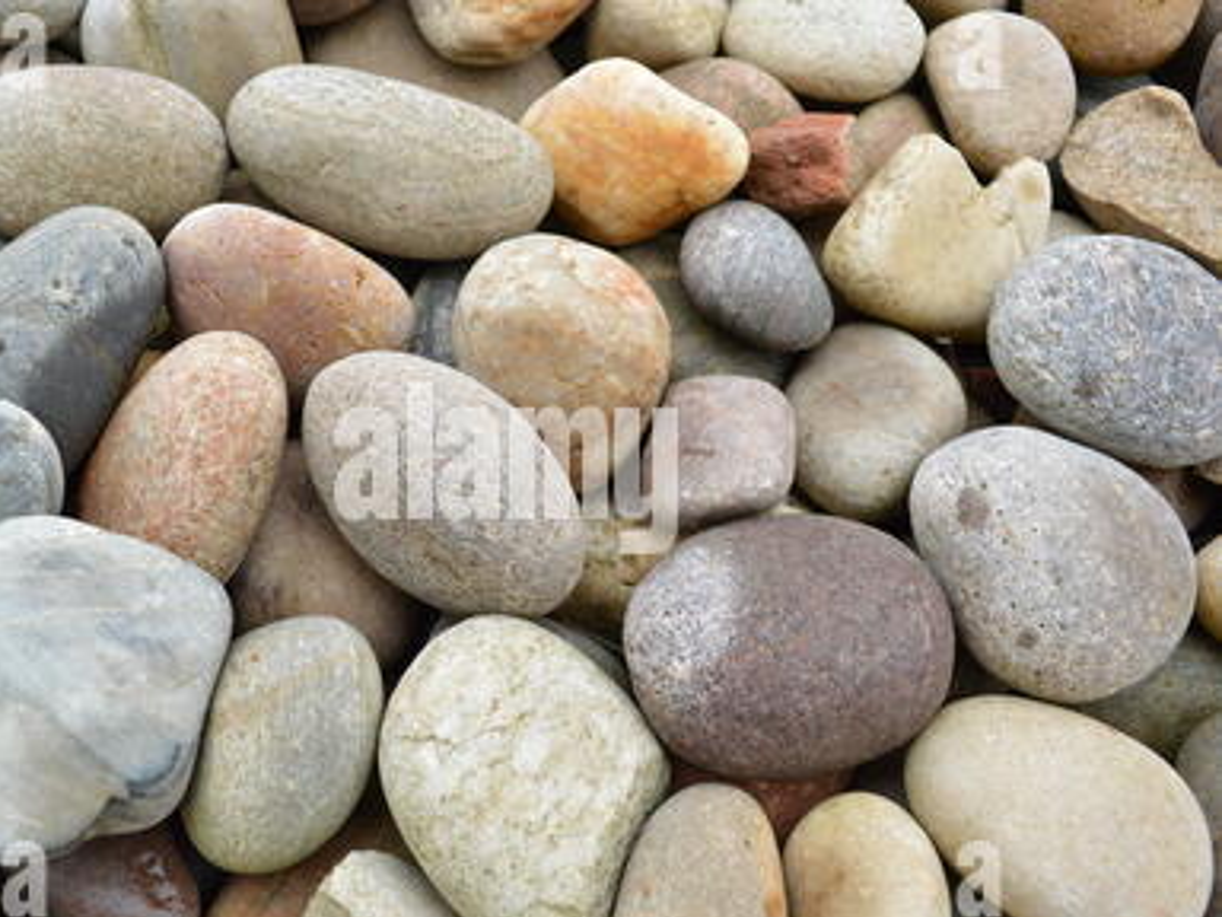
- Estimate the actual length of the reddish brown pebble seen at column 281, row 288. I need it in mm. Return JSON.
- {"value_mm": 54}
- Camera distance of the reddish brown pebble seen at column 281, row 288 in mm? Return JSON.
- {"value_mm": 367}
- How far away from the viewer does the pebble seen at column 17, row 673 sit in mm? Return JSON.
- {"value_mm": 308}
